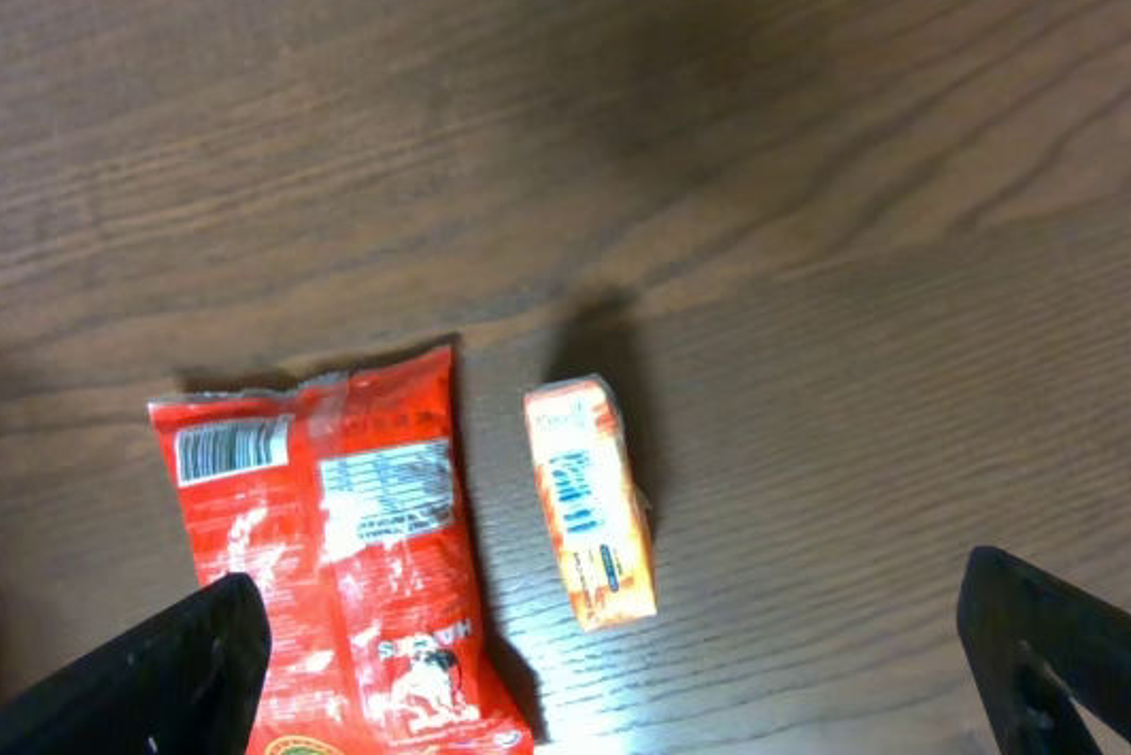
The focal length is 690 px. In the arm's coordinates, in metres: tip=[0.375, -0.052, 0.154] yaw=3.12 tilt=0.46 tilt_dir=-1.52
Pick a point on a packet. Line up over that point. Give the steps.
Packet: pixel (585, 485)
Going straight down, the gripper lands at: (610, 497)
Offset right in the picture ≈ -0.008 m
Offset up in the picture ≈ 0.004 m
Picture right, in the arm's axes = (cos(yaw), sin(yaw)) = (cos(3.12), sin(3.12)) = (-1.000, 0.022)
Picture up, in the arm's axes = (-sin(yaw), cos(yaw)) = (-0.022, -1.000)
Move = offset right × picture right + offset up × picture up = -0.008 × (-1.000, 0.022) + 0.004 × (-0.022, -1.000) = (0.008, -0.004) m
New position = tip + move = (0.375, -0.052) + (0.008, -0.004) = (0.383, -0.056) m
Distance to move = √(0.008² + (-0.004)²) = 0.009 m
Lined up to begin with (within 0.02 m)? 0.009 < 0.02, so yes
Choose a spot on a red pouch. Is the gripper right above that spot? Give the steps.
Red pouch: pixel (311, 468)
Going straight down, the gripper lands at: (610, 497)
Offset right in the picture ≈ -0.101 m
Offset up in the picture ≈ 0.005 m
Picture right, in the arm's axes = (cos(yaw), sin(yaw)) = (cos(3.12), sin(3.12)) = (-1.000, 0.022)
Picture up, in the arm's axes = (-sin(yaw), cos(yaw)) = (-0.022, -1.000)
Move = offset right × picture right + offset up × picture up = -0.101 × (-1.000, 0.022) + 0.005 × (-0.022, -1.000) = (0.101, -0.007) m
New position = tip + move = (0.375, -0.052) + (0.101, -0.007) = (0.476, -0.059) m
Distance to move = √(0.101² + (-0.007)²) = 0.101 m
Lined up (within 0.02 m)? 0.101 ≥ 0.02, so no
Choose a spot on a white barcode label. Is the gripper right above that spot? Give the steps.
White barcode label: pixel (230, 447)
Going straight down, the gripper lands at: (610, 497)
Offset right in the picture ≈ -0.131 m
Offset up in the picture ≈ 0.011 m
Picture right, in the arm's axes = (cos(yaw), sin(yaw)) = (cos(3.12), sin(3.12)) = (-1.000, 0.022)
Picture up, in the arm's axes = (-sin(yaw), cos(yaw)) = (-0.022, -1.000)
Move = offset right × picture right + offset up × picture up = -0.131 × (-1.000, 0.022) + 0.011 × (-0.022, -1.000) = (0.131, -0.014) m
New position = tip + move = (0.375, -0.052) + (0.131, -0.014) = (0.506, -0.066) m
Distance to move = √(0.131² + (-0.014)²) = 0.132 m
Lined up (within 0.02 m)? 0.132 ≥ 0.02, so no
